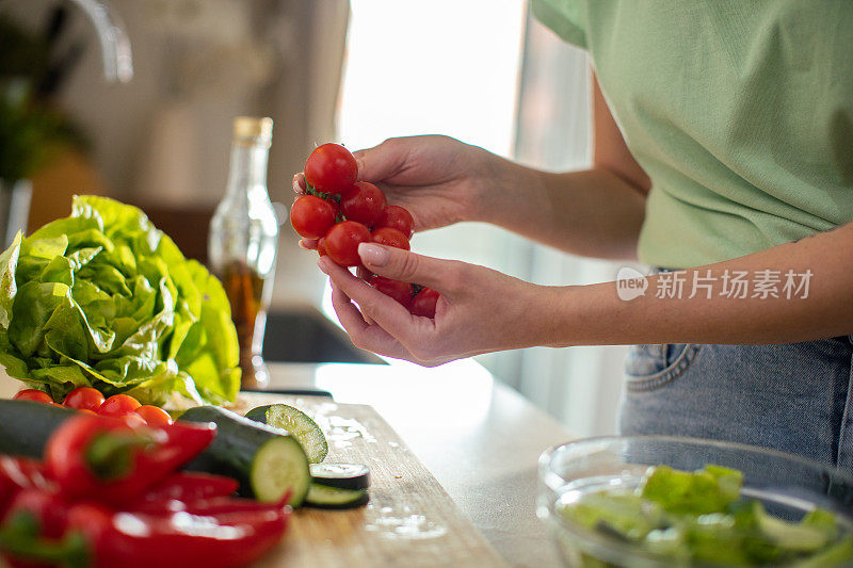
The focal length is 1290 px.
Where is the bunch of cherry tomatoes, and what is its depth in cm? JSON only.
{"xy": [354, 221], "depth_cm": 96.2}
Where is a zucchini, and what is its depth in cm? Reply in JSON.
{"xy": [253, 456], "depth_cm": 78.8}
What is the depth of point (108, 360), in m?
0.980
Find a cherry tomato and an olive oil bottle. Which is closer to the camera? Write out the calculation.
Cherry tomato: at (331, 168), depth: about 94.2 cm
Olive oil bottle: at (246, 242), depth: about 121.7 cm
Compare the depths: 94.2 < 121.7
Closer to the camera: cherry tomato
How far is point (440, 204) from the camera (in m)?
1.078
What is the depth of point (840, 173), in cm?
95.0
